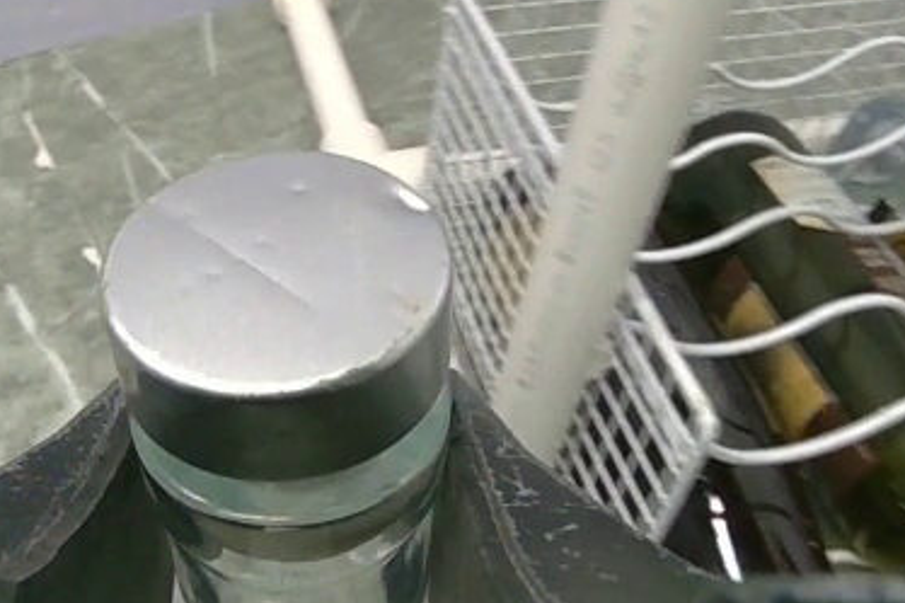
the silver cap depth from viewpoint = 4 in
